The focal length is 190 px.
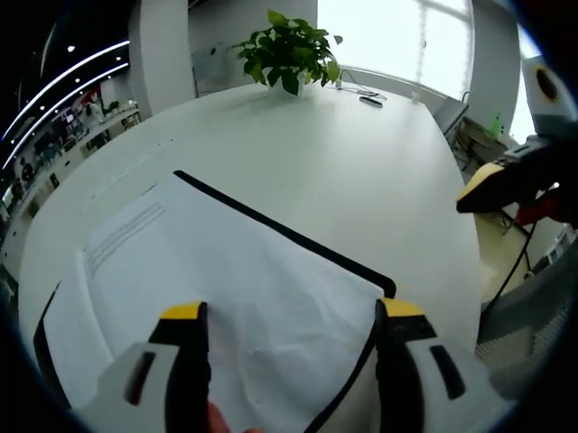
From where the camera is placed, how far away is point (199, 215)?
17.8 cm

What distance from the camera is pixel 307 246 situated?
0.535ft

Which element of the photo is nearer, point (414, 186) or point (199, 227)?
point (199, 227)

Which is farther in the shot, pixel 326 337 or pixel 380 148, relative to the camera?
pixel 380 148

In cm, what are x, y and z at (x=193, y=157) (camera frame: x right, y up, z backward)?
(-16.7, 10.2, -28.4)

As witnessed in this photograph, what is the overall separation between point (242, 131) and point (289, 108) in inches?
8.40

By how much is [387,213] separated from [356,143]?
17.9 centimetres

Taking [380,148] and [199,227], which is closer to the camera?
[199,227]

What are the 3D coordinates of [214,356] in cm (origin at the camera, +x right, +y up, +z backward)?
(-4.8, -8.8, -8.9)

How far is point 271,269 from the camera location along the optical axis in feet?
0.44

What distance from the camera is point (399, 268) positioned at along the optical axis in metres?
0.15

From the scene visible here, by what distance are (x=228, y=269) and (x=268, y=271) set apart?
0.103 feet

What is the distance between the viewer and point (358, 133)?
355 millimetres

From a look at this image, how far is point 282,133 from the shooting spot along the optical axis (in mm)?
343

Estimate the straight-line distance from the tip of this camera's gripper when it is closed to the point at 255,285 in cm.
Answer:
3.3

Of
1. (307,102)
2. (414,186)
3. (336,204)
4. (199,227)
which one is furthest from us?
(307,102)

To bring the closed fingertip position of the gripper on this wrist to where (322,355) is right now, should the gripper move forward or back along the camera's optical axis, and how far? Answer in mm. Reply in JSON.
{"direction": "back", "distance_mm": 25}

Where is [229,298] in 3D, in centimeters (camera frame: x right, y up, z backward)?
(-4.3, -5.7, -11.9)

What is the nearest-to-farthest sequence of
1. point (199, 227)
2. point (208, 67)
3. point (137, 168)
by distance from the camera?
point (199, 227) < point (137, 168) < point (208, 67)

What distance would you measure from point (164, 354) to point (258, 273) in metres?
0.09

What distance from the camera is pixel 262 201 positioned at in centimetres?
20.4

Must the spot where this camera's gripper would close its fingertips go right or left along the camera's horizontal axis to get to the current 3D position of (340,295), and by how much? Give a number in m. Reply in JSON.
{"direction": "right", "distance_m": 0.030}

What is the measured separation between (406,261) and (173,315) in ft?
0.60

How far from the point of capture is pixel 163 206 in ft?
0.62

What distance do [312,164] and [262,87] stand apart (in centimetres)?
89.7

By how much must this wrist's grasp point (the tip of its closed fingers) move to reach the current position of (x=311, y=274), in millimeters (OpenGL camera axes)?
(11, 18, -14)

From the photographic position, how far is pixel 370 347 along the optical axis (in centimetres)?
10.1
